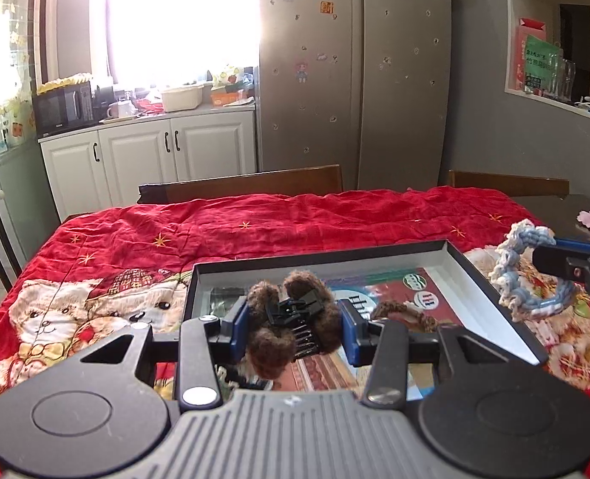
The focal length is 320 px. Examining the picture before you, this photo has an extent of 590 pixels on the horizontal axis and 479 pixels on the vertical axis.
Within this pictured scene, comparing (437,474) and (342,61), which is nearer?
(437,474)

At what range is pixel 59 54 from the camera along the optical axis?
1.452 metres

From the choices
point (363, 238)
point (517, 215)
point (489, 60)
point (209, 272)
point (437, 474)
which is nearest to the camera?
point (437, 474)

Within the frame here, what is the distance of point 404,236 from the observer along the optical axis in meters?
0.474

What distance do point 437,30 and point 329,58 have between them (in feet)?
1.885

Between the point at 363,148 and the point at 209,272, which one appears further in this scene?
the point at 363,148

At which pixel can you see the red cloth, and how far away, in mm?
[255, 226], 483 mm

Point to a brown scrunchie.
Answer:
(404, 314)

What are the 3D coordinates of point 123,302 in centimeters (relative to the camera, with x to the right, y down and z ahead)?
(-20.7, 7.7, 33.9)

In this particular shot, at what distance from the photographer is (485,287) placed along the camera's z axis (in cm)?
31.2

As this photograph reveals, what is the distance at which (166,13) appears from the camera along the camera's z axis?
1576mm

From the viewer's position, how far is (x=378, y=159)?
1.434 meters

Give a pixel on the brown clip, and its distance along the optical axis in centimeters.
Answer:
(293, 320), 13.6 centimeters

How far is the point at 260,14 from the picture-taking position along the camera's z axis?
103.5cm

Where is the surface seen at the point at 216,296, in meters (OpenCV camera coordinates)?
(-0.088, 0.064, 0.345)

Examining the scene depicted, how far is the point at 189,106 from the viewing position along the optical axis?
1.613 metres

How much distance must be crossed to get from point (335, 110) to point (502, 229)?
1006 mm

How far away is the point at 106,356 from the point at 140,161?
1.806 m

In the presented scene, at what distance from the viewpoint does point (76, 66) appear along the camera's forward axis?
1.540 m

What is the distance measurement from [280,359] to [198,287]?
0.233 meters
